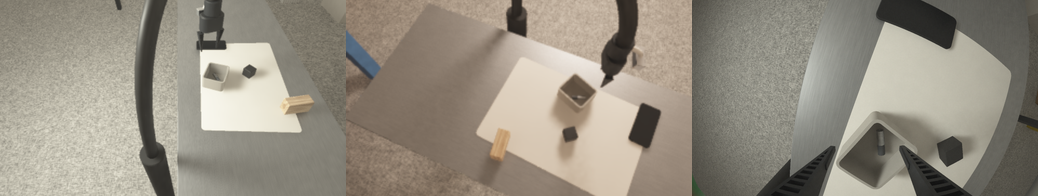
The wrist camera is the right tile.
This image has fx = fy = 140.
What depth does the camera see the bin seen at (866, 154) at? 26.9 cm
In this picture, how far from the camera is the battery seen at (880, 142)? 25.0 cm
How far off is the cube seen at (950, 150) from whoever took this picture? 22.5 cm
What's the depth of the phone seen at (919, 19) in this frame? 22.6 cm
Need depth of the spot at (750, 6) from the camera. 99.5 cm
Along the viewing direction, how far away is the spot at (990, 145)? 26.6 cm
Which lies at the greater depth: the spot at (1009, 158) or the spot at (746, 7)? The spot at (1009, 158)
